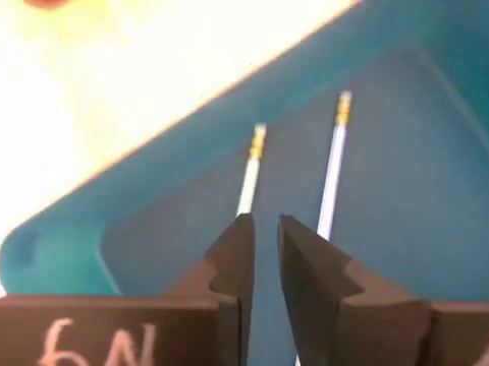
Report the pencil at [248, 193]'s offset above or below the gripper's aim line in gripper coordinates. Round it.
You'd move 2 cm down.

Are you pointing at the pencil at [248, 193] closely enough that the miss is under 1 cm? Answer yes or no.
no

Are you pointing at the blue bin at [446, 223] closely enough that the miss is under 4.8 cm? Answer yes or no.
no

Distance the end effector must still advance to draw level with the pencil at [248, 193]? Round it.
9 cm in the pointing direction.

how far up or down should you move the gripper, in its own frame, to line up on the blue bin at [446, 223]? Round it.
Shift 3 cm down.

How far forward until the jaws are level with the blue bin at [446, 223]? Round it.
About 7 cm, forward only.

